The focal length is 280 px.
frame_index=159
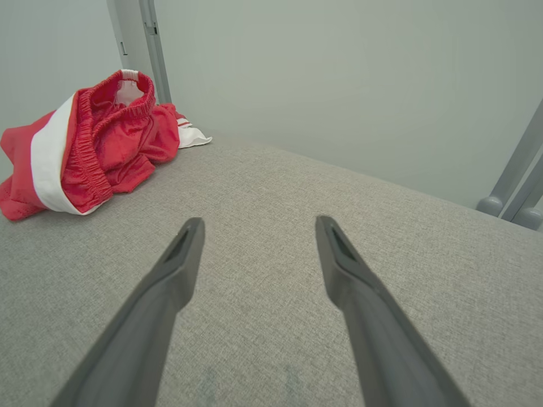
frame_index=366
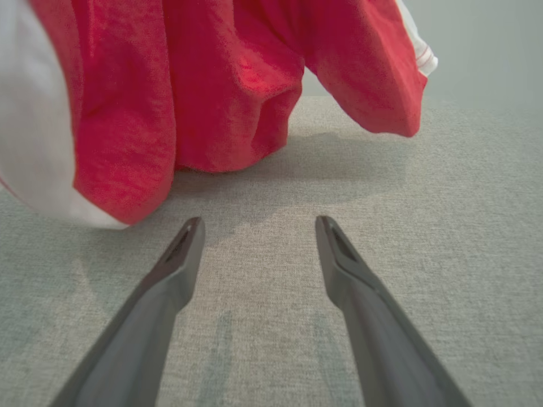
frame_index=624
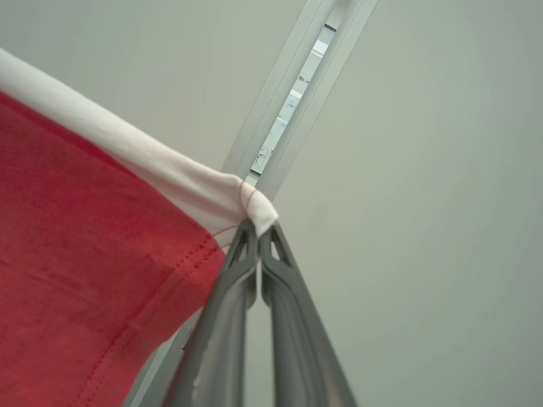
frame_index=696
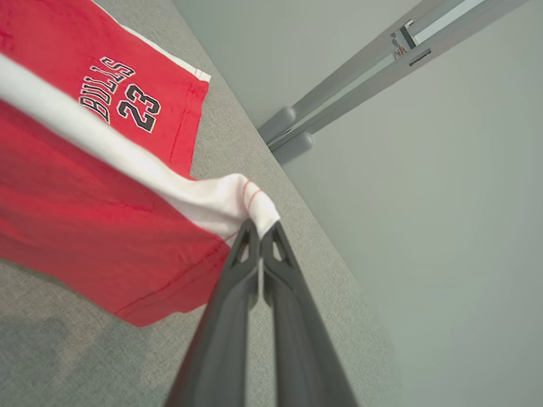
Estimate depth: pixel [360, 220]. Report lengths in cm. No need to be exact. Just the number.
67
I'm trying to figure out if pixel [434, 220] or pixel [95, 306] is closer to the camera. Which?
pixel [95, 306]
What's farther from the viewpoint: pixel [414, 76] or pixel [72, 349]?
pixel [414, 76]
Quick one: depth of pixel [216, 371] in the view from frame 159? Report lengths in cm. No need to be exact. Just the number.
17
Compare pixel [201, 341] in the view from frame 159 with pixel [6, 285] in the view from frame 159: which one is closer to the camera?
pixel [201, 341] in the view from frame 159
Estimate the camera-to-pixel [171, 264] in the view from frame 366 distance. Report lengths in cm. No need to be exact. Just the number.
8
